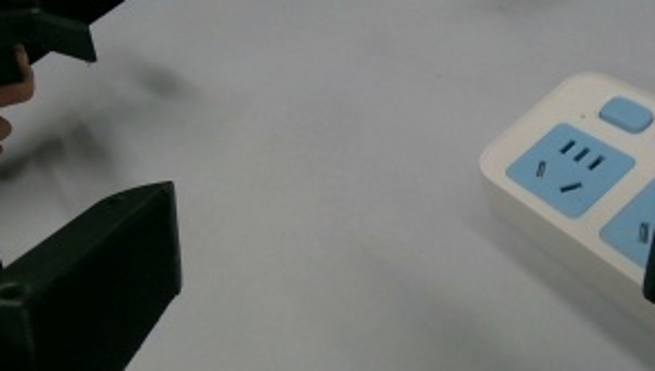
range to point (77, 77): 474 millimeters
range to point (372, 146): 263 millimeters
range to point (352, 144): 270 millimeters
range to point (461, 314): 190 millimeters
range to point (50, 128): 426 millimeters
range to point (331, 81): 312 millimeters
